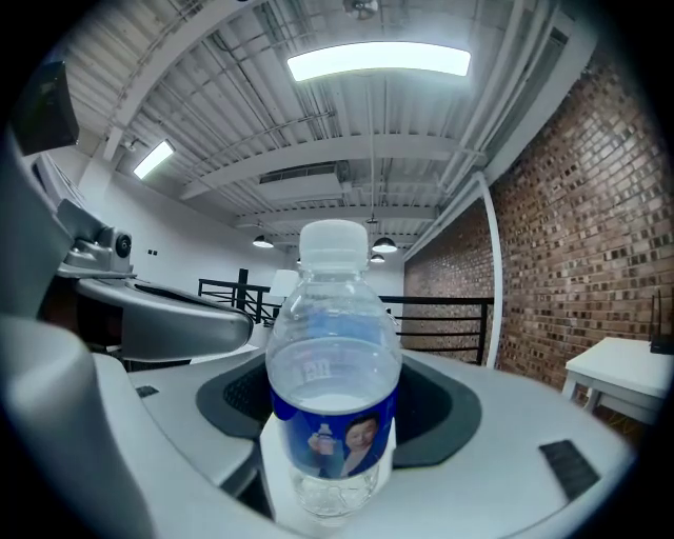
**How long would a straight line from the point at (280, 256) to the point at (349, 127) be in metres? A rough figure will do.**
5.2 m

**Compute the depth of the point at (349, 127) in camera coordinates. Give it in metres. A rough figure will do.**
1.5 m

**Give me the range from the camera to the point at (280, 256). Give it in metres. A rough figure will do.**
6.0 m

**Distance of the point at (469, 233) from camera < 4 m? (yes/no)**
yes

